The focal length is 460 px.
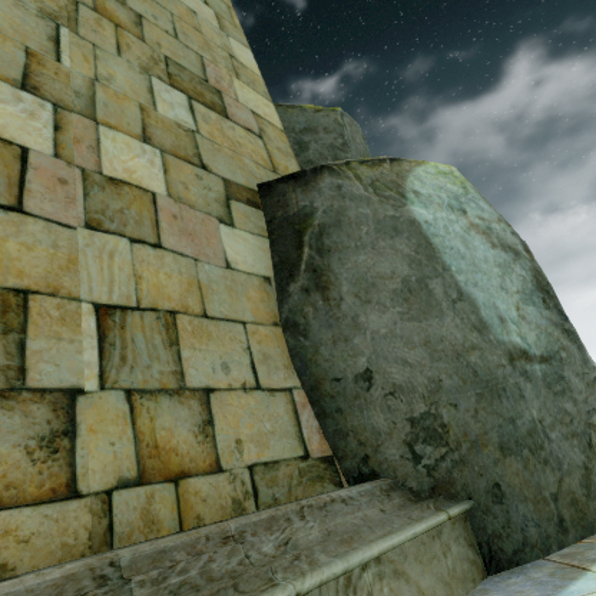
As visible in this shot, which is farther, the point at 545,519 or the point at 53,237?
the point at 545,519

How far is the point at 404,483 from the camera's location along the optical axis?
2.40 m

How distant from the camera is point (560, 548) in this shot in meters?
2.59

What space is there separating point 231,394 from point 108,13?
239cm

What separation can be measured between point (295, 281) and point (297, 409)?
0.70 meters

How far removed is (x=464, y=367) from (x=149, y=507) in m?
1.88

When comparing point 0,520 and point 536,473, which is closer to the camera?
point 0,520

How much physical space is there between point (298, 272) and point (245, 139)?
1217mm

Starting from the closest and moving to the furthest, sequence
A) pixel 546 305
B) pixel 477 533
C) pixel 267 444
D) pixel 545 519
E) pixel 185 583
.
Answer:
pixel 185 583 → pixel 267 444 → pixel 477 533 → pixel 545 519 → pixel 546 305

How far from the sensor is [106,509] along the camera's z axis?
4.57 ft

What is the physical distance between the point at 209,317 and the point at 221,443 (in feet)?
1.81

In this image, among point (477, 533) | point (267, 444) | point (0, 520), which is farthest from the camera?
point (477, 533)

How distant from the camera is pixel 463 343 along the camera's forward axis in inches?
109

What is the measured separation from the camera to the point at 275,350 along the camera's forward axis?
2358 millimetres

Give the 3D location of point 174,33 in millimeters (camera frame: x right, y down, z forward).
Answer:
(-906, -1932, 3124)

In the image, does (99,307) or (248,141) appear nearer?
(99,307)

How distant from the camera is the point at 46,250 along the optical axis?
159 centimetres

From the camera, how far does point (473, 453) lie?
8.41 feet

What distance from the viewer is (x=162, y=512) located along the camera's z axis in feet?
5.01

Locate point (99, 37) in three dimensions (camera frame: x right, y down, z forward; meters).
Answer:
(-1.13, -1.48, 2.41)

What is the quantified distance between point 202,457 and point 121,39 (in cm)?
240

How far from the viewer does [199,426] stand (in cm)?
179

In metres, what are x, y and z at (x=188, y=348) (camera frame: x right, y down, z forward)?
(-0.46, 0.20, 1.91)
